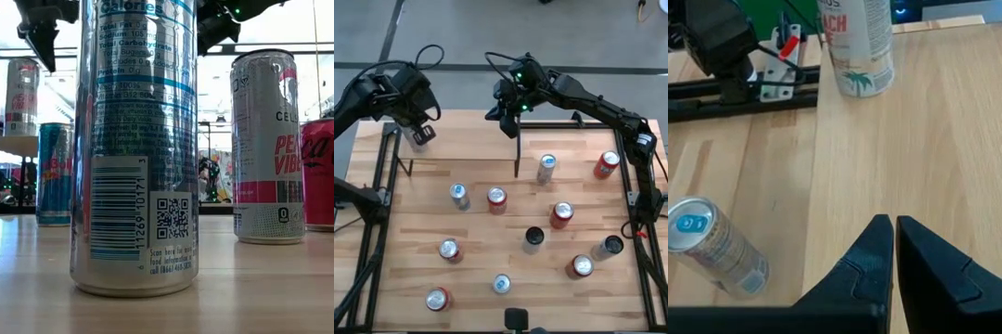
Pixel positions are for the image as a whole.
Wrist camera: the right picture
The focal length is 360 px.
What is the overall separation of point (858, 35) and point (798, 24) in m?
0.393

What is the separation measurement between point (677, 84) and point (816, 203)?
1.496 ft

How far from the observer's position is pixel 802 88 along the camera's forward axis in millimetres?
564

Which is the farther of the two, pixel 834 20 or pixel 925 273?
pixel 834 20

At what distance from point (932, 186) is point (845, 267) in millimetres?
211

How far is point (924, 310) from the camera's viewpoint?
7.3 cm

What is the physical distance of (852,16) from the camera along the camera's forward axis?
27.8 cm

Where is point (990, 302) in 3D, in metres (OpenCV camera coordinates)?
(0.026, 0.022, 0.056)

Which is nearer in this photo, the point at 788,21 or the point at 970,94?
the point at 970,94

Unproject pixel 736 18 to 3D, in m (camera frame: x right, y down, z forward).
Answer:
(-0.122, -0.187, 0.465)

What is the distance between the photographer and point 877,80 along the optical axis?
0.329 m

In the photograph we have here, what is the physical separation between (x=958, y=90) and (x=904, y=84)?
51 millimetres

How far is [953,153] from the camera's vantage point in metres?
0.283

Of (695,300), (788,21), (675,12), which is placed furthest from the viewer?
(788,21)

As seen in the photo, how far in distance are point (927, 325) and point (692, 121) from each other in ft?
1.914

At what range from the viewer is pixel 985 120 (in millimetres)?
296

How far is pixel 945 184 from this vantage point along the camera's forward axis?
268 mm

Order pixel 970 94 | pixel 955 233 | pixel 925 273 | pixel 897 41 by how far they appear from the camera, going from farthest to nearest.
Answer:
pixel 897 41, pixel 970 94, pixel 955 233, pixel 925 273

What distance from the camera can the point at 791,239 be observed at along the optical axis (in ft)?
1.416

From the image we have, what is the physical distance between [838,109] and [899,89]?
0.060m

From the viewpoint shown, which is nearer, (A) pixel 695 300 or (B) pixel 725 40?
(A) pixel 695 300

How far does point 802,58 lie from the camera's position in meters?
0.626

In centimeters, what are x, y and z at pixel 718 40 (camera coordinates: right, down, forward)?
(-14.6, -16.0, 46.6)
